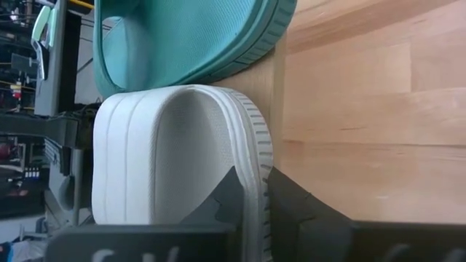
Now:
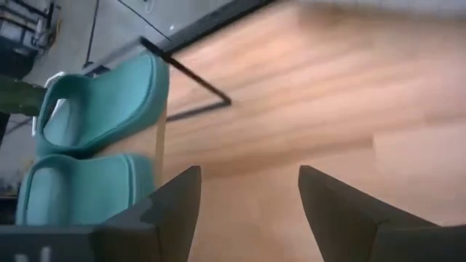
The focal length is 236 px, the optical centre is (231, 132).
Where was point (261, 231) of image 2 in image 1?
[413, 106]
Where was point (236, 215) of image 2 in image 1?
[364, 90]
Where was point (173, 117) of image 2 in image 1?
out of view
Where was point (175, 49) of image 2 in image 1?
out of view
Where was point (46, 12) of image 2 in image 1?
out of view
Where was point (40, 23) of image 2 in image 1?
out of view
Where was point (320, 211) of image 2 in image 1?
on the gripper
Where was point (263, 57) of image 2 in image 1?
out of view
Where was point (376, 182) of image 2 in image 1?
out of view
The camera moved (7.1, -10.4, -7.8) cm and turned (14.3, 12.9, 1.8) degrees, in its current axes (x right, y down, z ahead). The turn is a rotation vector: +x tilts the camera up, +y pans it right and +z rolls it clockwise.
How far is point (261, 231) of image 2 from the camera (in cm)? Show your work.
Same point in image 1: (413, 106)
Lens distortion: small
With the camera's turn undone = (413, 106) rotated by (-14.3, -12.9, -1.8) degrees = (340, 161)
Shift in x = 340 - 261 = 79 px
Pixels from centre = 340 - 231 = 109 px
Depth = (focal length × move right - pixels from centre × move ahead) / shift = (236 × 7.1 - 109 × (-7.8)) / 79 = (1675.6 - (-850.2)) / 79 = 2525.8 / 79 = 32.0 cm
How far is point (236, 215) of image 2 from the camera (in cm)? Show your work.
Same point in image 1: (364, 90)
Lens distortion: small
With the camera's turn undone = (364, 90) rotated by (-14.3, -12.9, -1.8) degrees = (299, 148)
Shift in y = 148 - 215 = -67 px
Pixels from centre = 148 - 132 = 16 px
Depth = (focal length × move down - pixels from centre × move ahead) / shift = (236 × (-10.4) - 16 × (-7.8)) / (-67) = (-2454.4 - (-124.8)) / (-67) = -2329.6 / (-67) = 34.8 cm
